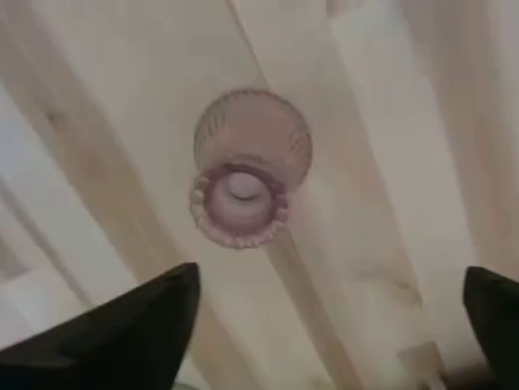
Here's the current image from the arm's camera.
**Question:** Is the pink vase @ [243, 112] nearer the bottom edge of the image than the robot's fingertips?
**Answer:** no

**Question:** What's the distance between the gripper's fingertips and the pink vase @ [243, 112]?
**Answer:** 5 in

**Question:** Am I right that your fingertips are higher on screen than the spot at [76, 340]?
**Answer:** yes

